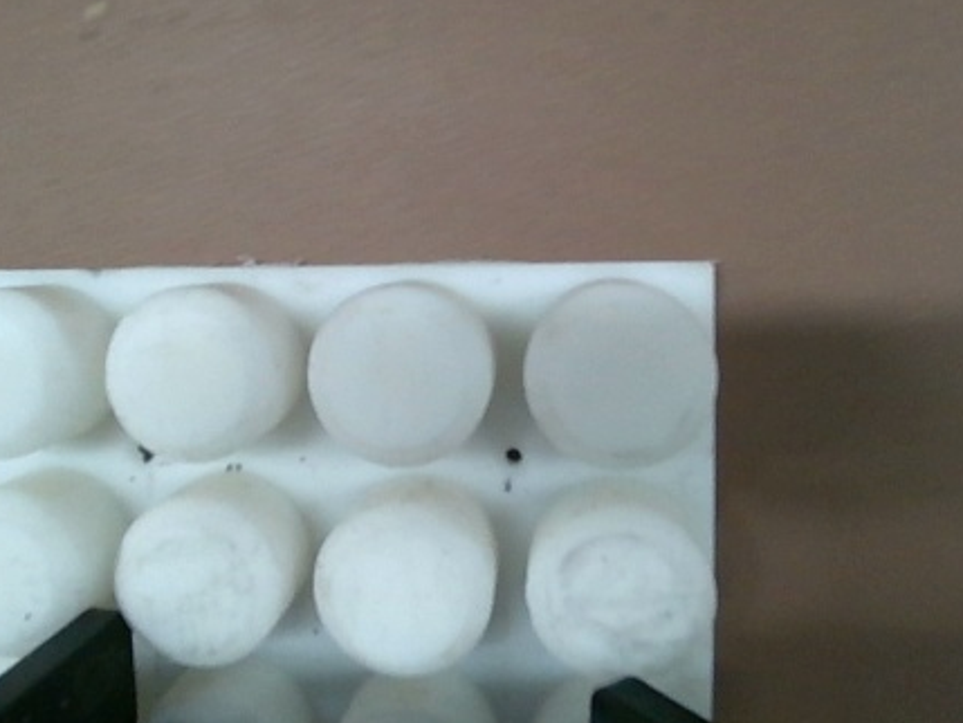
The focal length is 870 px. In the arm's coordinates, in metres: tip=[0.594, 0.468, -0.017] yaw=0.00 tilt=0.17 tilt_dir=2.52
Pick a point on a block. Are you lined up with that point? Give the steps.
Block: at (396, 499)
Spot straight below the gripper: (386, 616)
Error right in the picture ≈ 0.009 m
Error up in the picture ≈ 0.032 m
Picture right, in the arm's axes = (cos(yaw), sin(yaw)) = (cos(0.00), sin(0.00)) = (1.000, 0.000)
Picture up, in the arm's axes = (-sin(yaw), cos(yaw)) = (0.000, 1.000)
Move = error right × picture right + error up × picture up = 0.009 × (1.000, 0.000) + 0.032 × (0.000, 1.000) = (0.009, 0.032) m
Goal = tip + move = (0.594, 0.468) + (0.009, 0.032) = (0.603, 0.500) m
Distance to move = √(0.009² + 0.032²) = 0.033 m
Lined up (within 0.02 m)? 0.033 ≥ 0.02, so no
